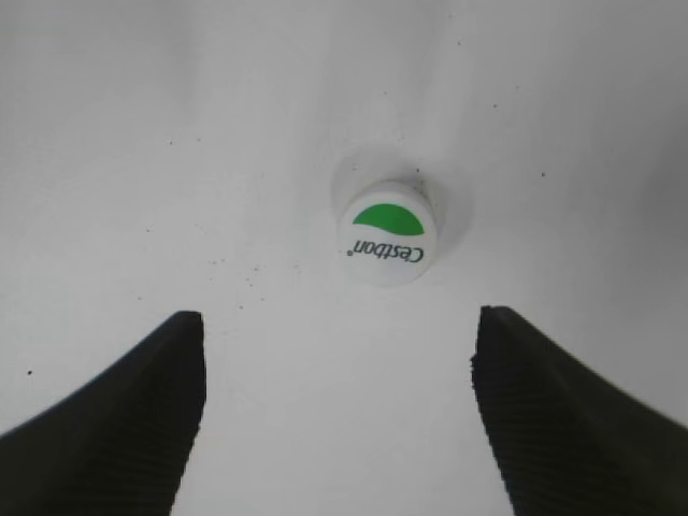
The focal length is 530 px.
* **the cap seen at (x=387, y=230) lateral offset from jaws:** right 1.5 centimetres
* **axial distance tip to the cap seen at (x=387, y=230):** 4.5 centimetres
